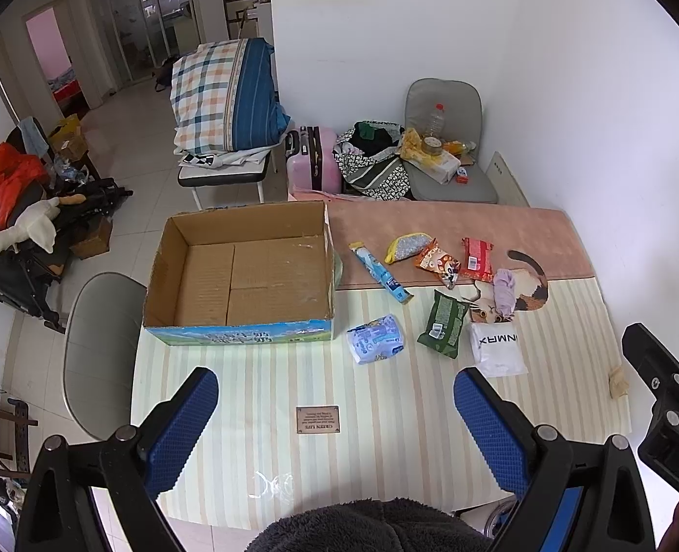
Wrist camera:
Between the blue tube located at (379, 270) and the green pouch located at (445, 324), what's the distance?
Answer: Roughly 166 millimetres.
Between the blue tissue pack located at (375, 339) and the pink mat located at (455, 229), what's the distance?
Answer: Roughly 357 millimetres.
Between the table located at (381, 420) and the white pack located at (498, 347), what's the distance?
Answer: Roughly 250 millimetres.
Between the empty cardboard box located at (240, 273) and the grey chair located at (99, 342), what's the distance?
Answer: Roughly 345 millimetres.
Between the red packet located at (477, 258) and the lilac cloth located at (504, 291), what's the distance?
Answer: Roughly 94 millimetres.
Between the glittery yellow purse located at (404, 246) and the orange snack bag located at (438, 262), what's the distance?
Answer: Roughly 78 millimetres.
